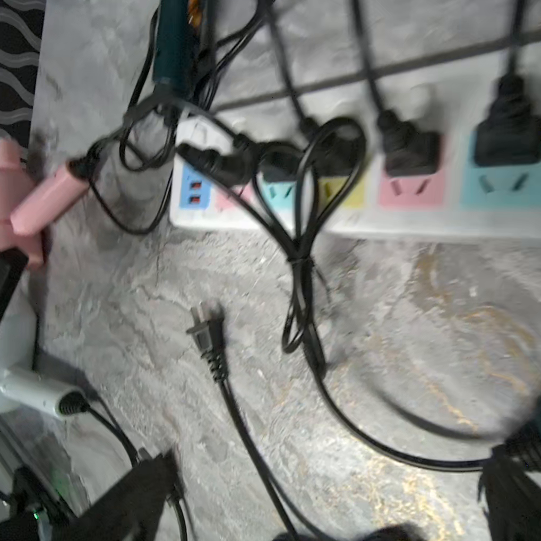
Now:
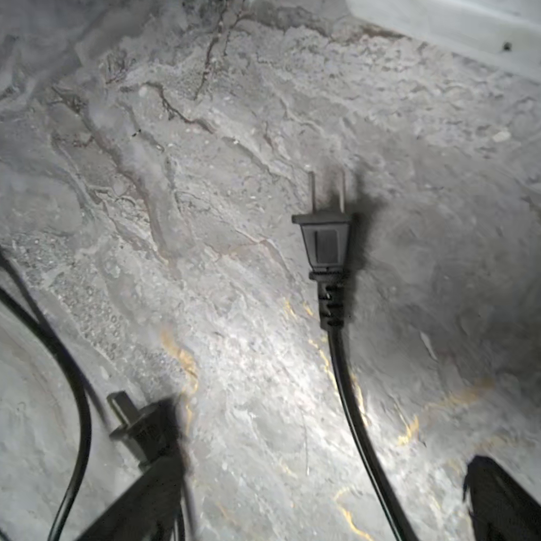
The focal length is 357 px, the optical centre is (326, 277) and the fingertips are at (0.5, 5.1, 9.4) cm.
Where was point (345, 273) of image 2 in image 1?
[218, 350]
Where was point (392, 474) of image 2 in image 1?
[264, 456]
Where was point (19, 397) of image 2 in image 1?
[111, 474]
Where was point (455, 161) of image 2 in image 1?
[250, 278]
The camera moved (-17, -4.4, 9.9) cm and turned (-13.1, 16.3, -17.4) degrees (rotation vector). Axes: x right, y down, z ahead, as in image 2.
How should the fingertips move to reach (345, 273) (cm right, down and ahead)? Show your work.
Match in image 1: (218, 350)
Lens distortion: small
Without the rotation = (218, 350) rotated by (13.1, -16.3, 17.4) degrees = (89, 215)
Parallax in x = 89 - 345 = -256 px
Pixels from centre = 89 - 326 = -237 px
Depth = (focal length × move right - pixels from centre × move ahead) / parallax = (357 × (-17) - (-237) × 9.9) / (-256) = (-6069 - (-2346.3)) / (-256) = -3722.7 / (-256) = 14.5 cm
Right of the camera = (x - centre x) × depth / focal length = (345 - 326) × 14.5 / 357 = 0.8 cm
Down from the camera = (y - centre y) × depth / focal length = (273 - 277) × 14.5 / 357 = -0.2 cm
From the fingertips = (right, down, depth) - fingertips = (0.8, -0.2, 14.5) - (0.5, 5.1, 9.4) = (0.3, -5.3, 5.1) cm
Between the fingers? no
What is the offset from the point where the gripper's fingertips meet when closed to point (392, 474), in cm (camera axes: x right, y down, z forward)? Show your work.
Match in image 1: (264, 456)
Lens distortion: small
Without the rotation = (264, 456) rotated by (13.1, -16.3, 17.4) degrees = (119, 335)
Parallax in x = 119 - 392 = -273 px
Pixels from centre = 119 - 326 = -207 px
Depth = (focal length × move right - pixels from centre × move ahead) / parallax = (357 × (-17) - (-207) × 9.9) / (-273) = (-6069 - (-2049.3)) / (-273) = -4019.7 / (-273) = 14.7 cm
Right of the camera ≈ 2.7 cm
Down from the camera ≈ 7.6 cm
From the fingertips = (right, down, depth) - fingertips = (2.7, 7.6, 14.7) - (0.5, 5.1, 9.4) = (2.2, 2.5, 5.3) cm
Between the fingers? no
